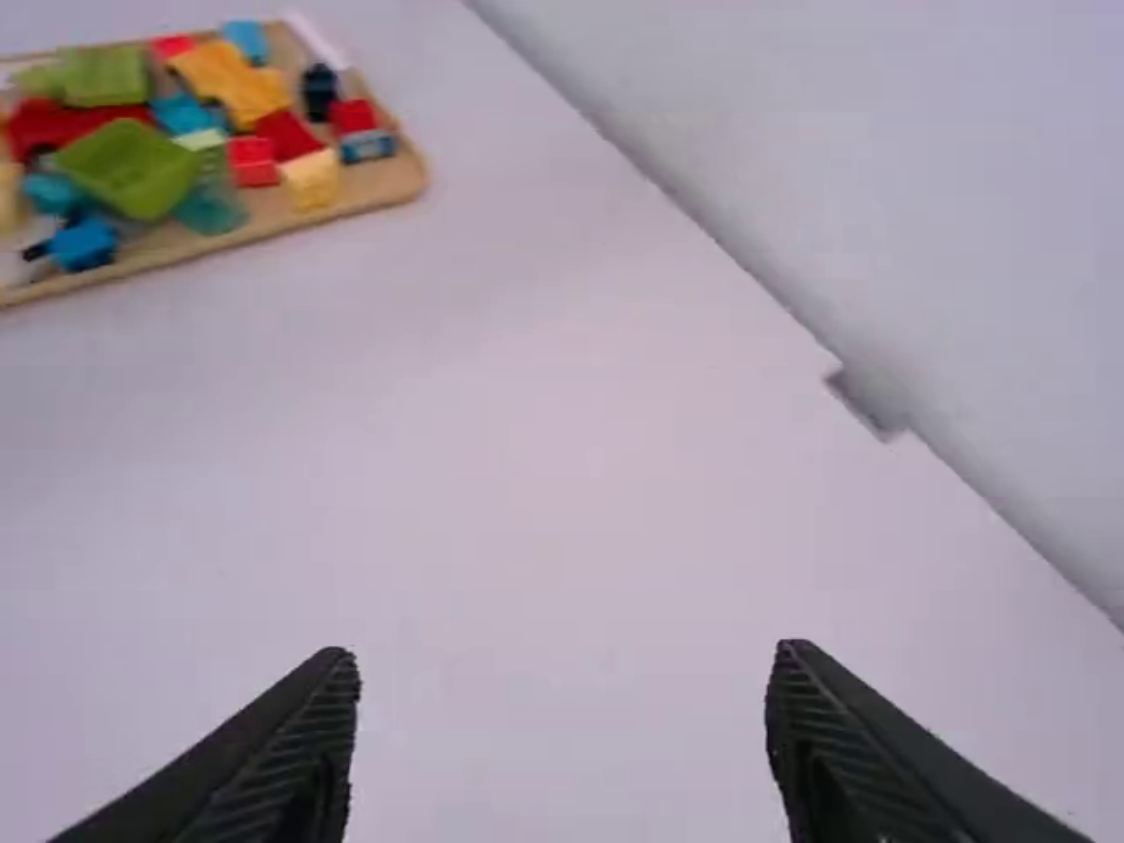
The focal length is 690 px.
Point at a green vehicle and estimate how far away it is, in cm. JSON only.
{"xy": [127, 165], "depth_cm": 48.9}
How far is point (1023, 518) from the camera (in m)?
0.50
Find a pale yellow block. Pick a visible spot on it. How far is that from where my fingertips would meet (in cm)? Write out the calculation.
Where the fingertips would meet: at (569, 682), depth ≈ 9.5 cm
Pale yellow block: at (309, 176), depth ≈ 51.1 cm
Ahead = object depth − fingertip depth = 51.1 − 9.5 = 41.6 cm
Right of the fingertips ≈ -19.0 cm
Down from the fingertips ≈ -22.4 cm
Distance = √(ahead² + right² + down²) = √(41.6² + (-19.0)² + (-22.4)²) = 50.9 cm
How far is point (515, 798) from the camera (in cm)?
33.7
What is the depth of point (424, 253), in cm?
53.0
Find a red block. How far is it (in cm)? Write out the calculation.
Pixel: (348, 115)
Opposite edges: (329, 120), (373, 110)
Apparent span = √((373 − 329)² + (120 − 110)²) = 45 px
Real span ≈ 3.7 cm
Distance from the camera = focal length × real span / apparent span = 690 × 3.7 / 45 = 56.7 cm
